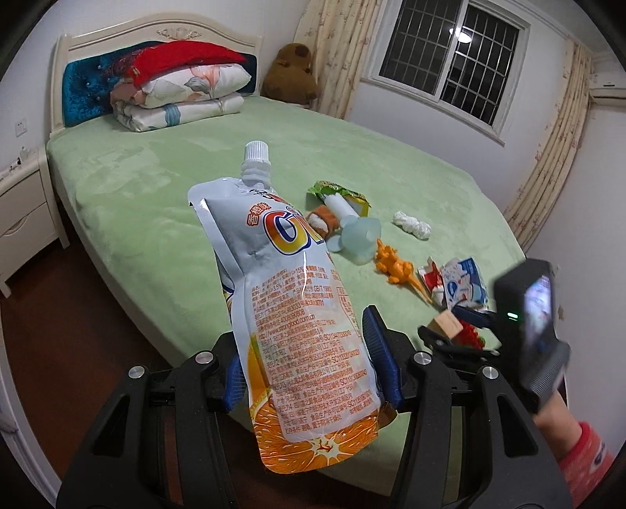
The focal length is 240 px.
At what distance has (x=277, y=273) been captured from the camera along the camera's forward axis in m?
0.093

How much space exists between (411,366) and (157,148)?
0.820 meters

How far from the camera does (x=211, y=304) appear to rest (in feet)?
0.831

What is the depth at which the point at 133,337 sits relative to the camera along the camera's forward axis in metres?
0.595

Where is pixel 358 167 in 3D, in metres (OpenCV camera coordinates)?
(0.141, -0.287, 0.743)

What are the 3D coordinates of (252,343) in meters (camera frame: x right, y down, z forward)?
(-0.022, 0.032, 0.081)

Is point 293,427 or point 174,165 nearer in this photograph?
point 293,427

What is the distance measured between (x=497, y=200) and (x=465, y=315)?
2330 mm

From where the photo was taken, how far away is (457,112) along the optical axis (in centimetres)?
168.6

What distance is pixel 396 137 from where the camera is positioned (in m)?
2.061

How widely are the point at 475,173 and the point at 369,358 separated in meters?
2.454

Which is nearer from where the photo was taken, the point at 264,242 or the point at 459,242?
the point at 264,242

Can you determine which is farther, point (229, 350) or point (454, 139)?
point (454, 139)

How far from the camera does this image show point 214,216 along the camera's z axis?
0.103 m

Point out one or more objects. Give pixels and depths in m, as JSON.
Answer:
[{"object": "drink pouch", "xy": [297, 313], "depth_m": 0.083}]

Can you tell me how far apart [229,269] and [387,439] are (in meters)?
0.221

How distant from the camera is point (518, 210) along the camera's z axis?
1652 mm

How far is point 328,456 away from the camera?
6.0 cm
